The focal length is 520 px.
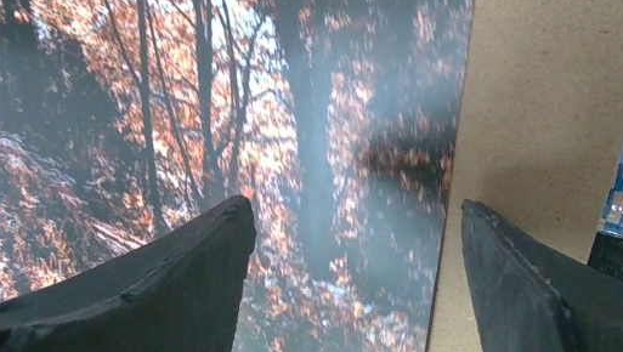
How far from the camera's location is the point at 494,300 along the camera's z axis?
0.400 feet

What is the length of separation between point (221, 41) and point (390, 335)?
0.397 ft

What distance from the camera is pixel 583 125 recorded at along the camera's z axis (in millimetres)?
123

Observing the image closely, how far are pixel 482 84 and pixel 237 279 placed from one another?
0.272ft

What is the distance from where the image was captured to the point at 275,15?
0.551 feet

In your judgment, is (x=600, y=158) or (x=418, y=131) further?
(x=418, y=131)

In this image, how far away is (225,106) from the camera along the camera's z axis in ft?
0.63

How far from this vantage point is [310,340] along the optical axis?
0.704 feet

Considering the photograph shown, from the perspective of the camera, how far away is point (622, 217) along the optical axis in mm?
129

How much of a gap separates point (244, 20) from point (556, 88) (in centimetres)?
10.2

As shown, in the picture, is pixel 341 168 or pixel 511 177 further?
pixel 341 168

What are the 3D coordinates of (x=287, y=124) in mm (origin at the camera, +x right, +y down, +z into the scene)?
(-7, -18, 181)

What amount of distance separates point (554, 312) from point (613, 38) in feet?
0.23

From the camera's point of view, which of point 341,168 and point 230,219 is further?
point 341,168

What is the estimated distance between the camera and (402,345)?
0.19 m

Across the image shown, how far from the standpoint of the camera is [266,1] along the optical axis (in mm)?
168

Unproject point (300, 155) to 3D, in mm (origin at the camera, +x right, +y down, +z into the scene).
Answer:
(-3, -7, 183)

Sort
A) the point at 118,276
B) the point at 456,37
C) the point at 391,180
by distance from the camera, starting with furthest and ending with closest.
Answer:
the point at 391,180
the point at 456,37
the point at 118,276

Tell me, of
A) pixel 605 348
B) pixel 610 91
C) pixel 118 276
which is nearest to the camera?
pixel 605 348

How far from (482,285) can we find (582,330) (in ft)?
0.23

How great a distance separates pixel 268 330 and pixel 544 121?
0.15m

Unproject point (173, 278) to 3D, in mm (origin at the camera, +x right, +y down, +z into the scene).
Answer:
(-24, 18, 98)

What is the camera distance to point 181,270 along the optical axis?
102 millimetres
